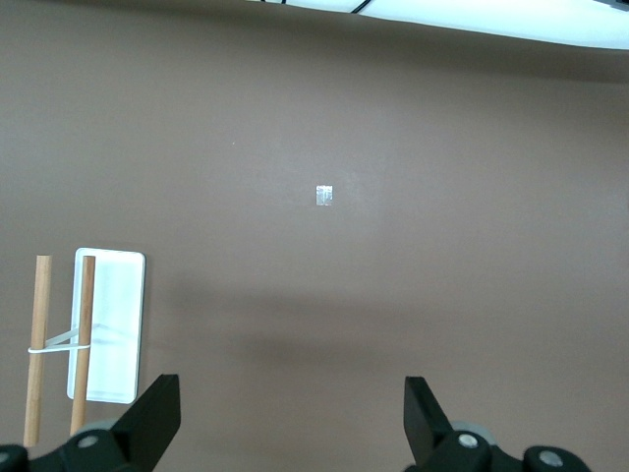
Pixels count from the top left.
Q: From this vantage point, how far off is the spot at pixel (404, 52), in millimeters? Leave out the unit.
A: 590
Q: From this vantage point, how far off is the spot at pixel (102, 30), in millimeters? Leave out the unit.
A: 589
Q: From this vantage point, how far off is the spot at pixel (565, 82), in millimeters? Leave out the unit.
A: 592
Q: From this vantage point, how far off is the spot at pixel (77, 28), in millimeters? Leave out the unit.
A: 589
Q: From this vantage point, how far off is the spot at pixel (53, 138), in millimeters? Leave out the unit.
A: 595
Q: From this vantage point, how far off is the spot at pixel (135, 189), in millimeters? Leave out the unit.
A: 598
